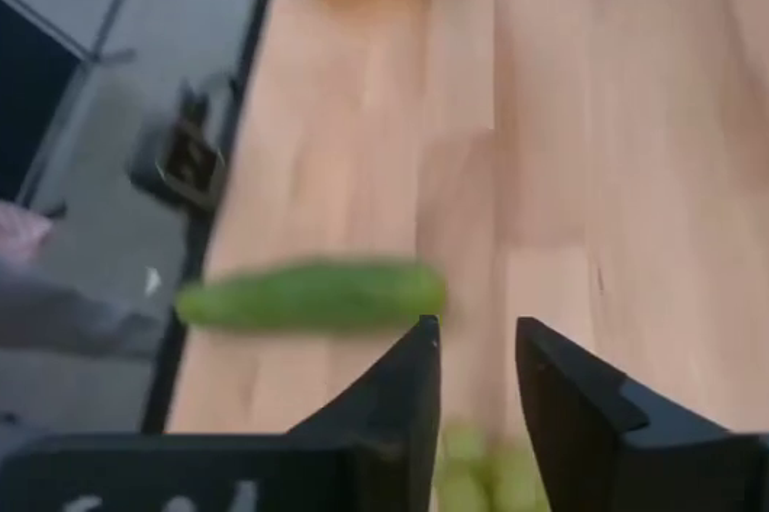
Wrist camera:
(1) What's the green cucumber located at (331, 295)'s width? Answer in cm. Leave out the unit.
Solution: 3.7
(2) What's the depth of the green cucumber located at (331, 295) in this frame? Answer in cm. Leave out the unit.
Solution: 23.6
